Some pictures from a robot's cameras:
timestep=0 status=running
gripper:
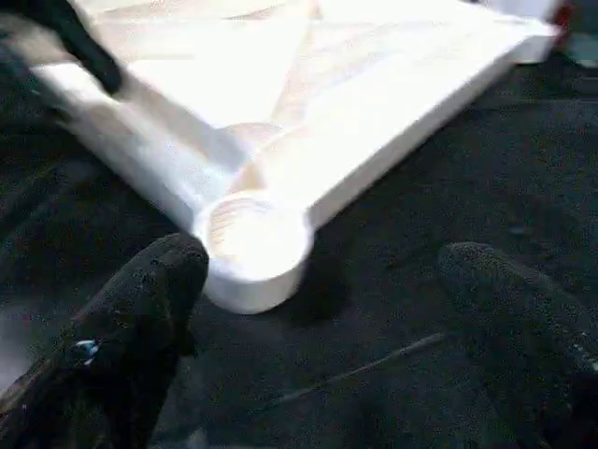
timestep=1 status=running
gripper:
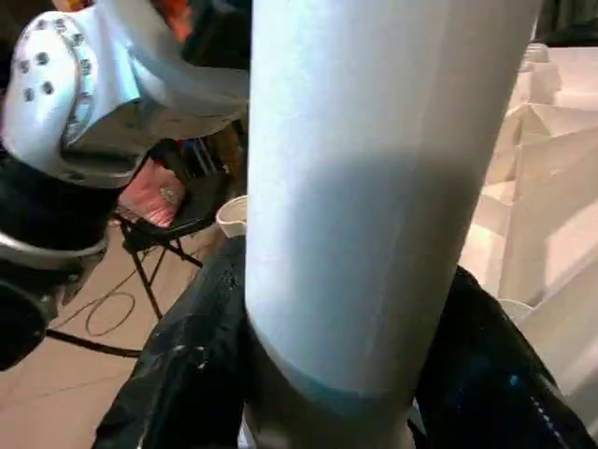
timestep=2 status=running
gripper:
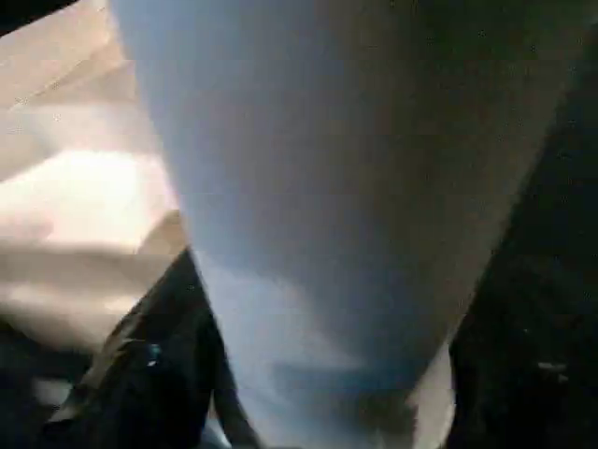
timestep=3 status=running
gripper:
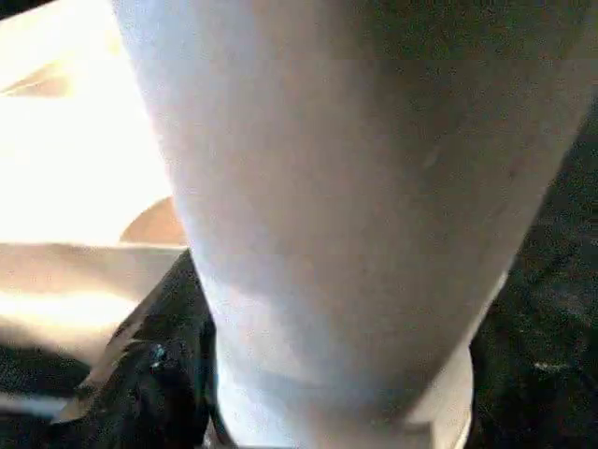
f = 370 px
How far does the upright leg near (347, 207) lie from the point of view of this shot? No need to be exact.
approx. 5 cm
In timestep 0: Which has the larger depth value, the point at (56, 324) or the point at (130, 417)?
the point at (56, 324)
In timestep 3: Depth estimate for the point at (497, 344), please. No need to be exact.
approx. 7 cm
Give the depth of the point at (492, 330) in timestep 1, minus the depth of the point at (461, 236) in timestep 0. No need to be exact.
-18 cm
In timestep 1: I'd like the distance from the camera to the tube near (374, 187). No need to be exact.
approx. 5 cm
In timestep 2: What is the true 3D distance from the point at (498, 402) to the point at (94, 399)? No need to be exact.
approx. 7 cm
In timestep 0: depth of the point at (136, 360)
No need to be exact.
approx. 7 cm
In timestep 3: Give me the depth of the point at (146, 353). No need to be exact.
approx. 6 cm
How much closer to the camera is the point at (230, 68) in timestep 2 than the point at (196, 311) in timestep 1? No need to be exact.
3 cm
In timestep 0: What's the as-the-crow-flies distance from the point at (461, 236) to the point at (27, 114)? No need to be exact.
approx. 34 cm
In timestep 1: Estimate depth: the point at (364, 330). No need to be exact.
approx. 7 cm
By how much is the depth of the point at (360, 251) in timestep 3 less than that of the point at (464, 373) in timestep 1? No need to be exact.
2 cm
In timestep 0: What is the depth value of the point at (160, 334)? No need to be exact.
approx. 7 cm
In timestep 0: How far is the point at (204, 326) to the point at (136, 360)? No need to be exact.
approx. 12 cm
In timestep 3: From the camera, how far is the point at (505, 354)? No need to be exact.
approx. 7 cm
